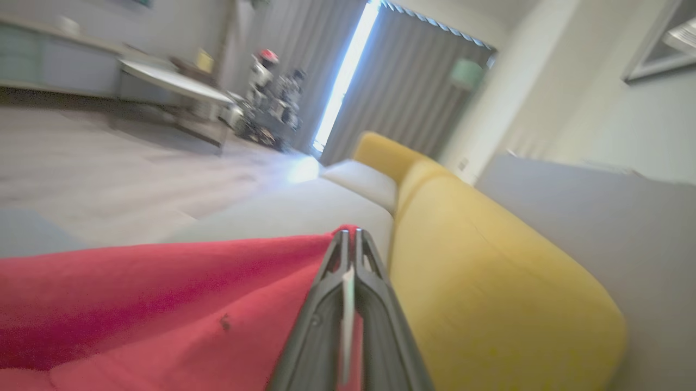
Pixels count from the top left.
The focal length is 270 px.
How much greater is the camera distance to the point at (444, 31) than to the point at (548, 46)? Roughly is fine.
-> 5 ft.
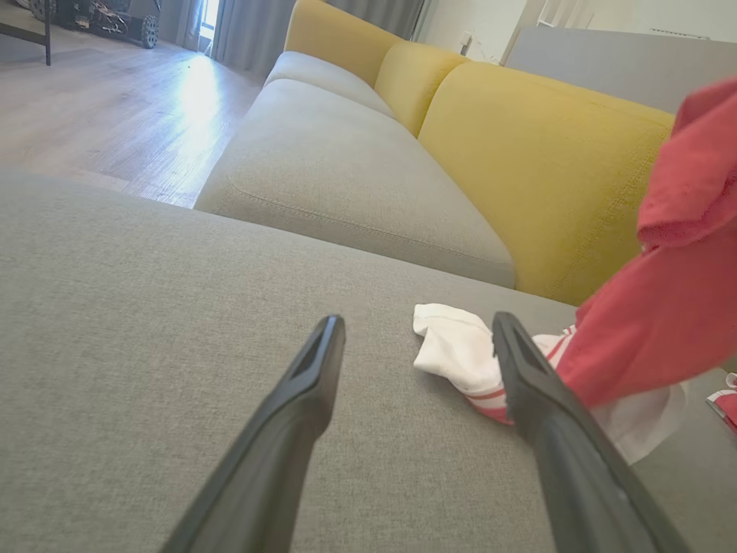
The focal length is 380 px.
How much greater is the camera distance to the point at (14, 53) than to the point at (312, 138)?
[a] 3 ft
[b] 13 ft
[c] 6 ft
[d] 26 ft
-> a
